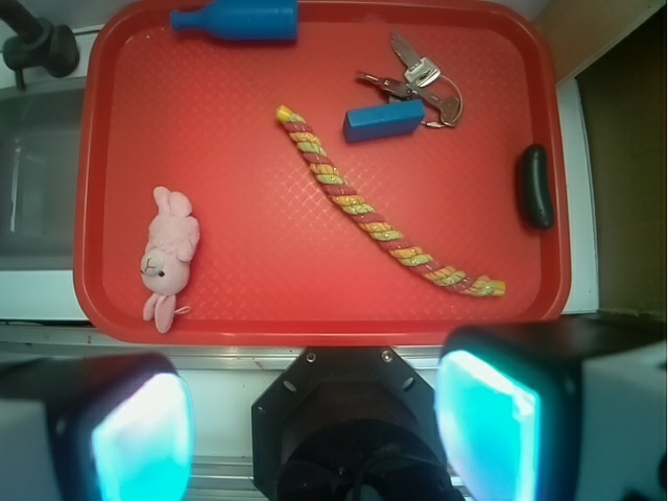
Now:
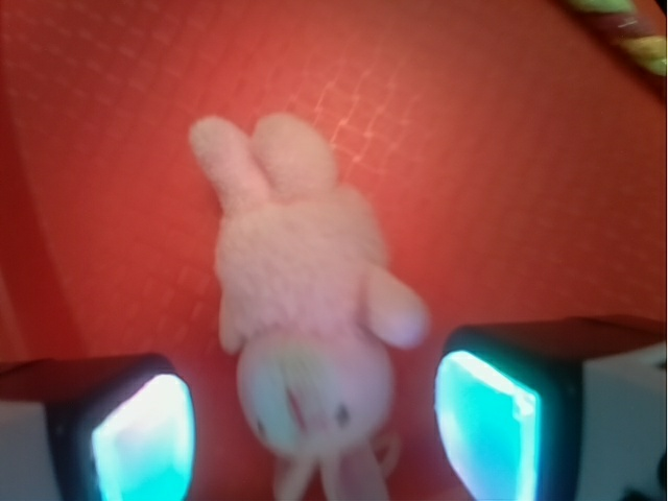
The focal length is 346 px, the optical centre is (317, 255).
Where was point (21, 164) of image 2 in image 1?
[105, 172]
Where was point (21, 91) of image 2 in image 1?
[114, 146]
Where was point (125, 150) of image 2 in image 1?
[142, 182]
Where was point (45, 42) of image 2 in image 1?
[129, 132]
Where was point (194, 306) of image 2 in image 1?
[143, 241]
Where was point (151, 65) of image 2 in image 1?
[162, 156]
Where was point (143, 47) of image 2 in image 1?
[162, 149]
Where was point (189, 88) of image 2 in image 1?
[171, 169]
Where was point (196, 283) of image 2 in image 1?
[146, 234]
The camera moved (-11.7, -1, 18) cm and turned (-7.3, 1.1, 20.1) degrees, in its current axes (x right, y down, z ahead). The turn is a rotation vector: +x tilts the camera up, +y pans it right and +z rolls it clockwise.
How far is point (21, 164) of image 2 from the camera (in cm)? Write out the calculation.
Same point in image 1: (105, 172)
Lens distortion: too large to triangulate
Depth by eye ~ 10.0 cm
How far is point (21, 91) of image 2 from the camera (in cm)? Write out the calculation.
Same point in image 1: (114, 146)
Lens distortion: too large to triangulate
Depth by eye ~ 10.1 cm
